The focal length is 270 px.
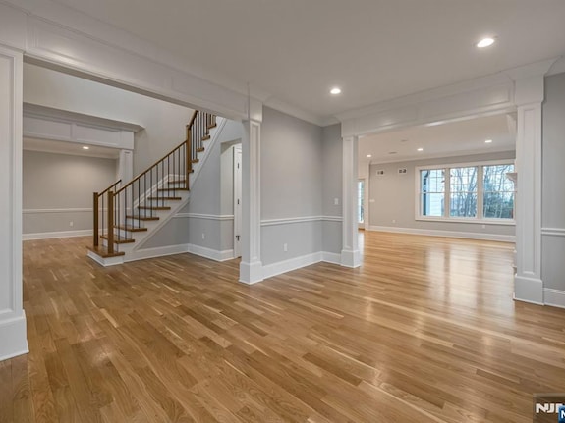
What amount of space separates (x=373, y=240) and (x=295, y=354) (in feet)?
21.1

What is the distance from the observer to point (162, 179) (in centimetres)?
665

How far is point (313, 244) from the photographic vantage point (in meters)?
5.05

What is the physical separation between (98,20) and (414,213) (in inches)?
380

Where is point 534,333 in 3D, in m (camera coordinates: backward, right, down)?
(-2.37, 2.20, 1.07)

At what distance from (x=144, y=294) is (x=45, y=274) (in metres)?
2.12

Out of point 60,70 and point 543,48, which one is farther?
point 543,48

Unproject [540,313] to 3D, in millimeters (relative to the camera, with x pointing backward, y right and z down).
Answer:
(-2790, 2661, 1054)

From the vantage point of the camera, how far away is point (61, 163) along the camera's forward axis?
799 centimetres

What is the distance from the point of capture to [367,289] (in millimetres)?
3574

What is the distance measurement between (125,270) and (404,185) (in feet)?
29.6

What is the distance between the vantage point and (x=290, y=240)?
4.56 m

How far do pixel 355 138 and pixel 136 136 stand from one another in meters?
5.27

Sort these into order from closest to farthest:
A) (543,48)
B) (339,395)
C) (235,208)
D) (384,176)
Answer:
(339,395), (543,48), (235,208), (384,176)

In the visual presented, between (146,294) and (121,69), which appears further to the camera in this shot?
(146,294)

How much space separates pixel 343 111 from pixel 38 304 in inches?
194

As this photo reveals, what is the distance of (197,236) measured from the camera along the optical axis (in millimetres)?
5817

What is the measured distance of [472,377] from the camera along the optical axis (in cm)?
177

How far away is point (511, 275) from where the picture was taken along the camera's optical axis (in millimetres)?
4172

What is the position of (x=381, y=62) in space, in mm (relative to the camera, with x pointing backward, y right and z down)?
(-2990, 1098, -1652)

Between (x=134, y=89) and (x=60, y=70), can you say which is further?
(x=134, y=89)

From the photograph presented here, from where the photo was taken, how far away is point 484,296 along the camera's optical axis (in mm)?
3274

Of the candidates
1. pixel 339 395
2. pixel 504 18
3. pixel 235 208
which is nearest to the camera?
pixel 339 395
